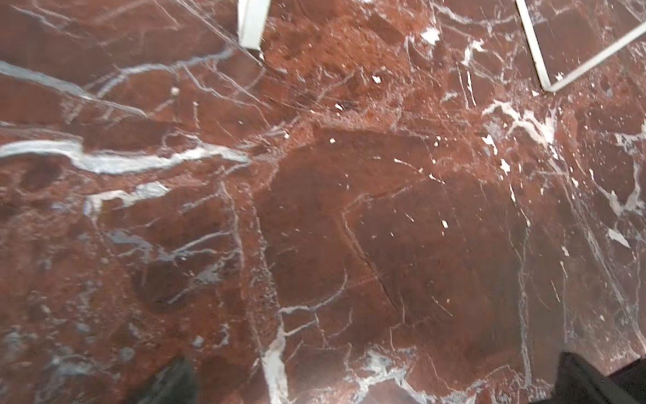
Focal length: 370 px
Input: How much is the distance from point (x=132, y=373) to point (x=41, y=210) in inches?
Output: 3.3 in
Input: closer to camera: point (x=195, y=105) or point (x=132, y=373)?
Output: point (x=132, y=373)
Input: Would point (x=373, y=290) be more than 4 in from the camera in this shot?
Output: yes
Input: Depth-wise, point (x=41, y=210) or point (x=642, y=245): which comes first?
Output: point (x=41, y=210)
Input: Camera distance of point (x=23, y=75) in inches?
Output: 8.2 in
Input: Please tell me the depth of point (x=437, y=293) as seen from the camera. (Unit: inches)
Output: 9.5 in
Input: Based on this photo, what's the distance between point (x=195, y=105) and point (x=23, y=75) in inches?
Output: 3.2 in
